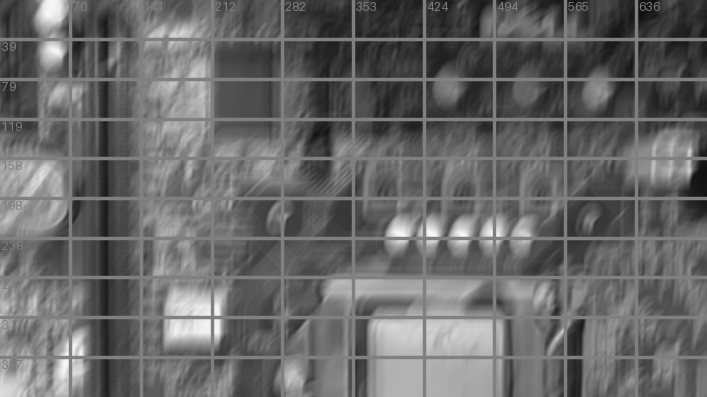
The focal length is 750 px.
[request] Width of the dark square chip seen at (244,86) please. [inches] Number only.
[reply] 0.7
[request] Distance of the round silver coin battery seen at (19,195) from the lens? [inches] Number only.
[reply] 6.5
